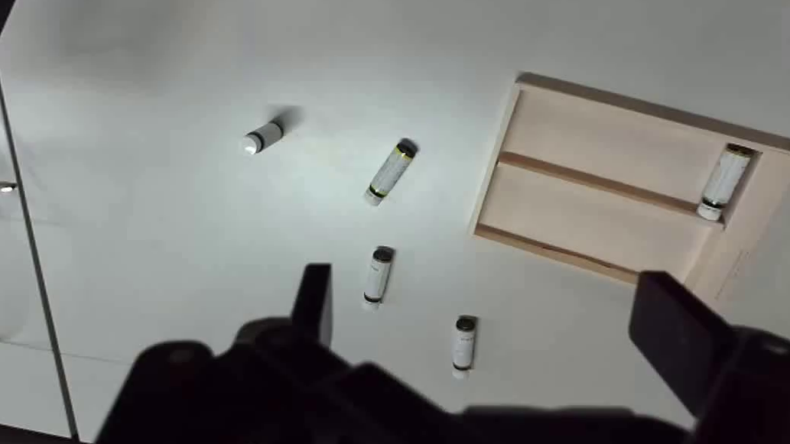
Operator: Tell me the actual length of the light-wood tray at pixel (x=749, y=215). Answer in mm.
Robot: 287 millimeters
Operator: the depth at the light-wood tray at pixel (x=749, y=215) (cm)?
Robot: 57.2 centimeters
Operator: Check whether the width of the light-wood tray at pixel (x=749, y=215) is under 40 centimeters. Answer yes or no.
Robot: Yes
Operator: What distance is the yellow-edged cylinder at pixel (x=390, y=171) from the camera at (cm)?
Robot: 64.3 centimeters
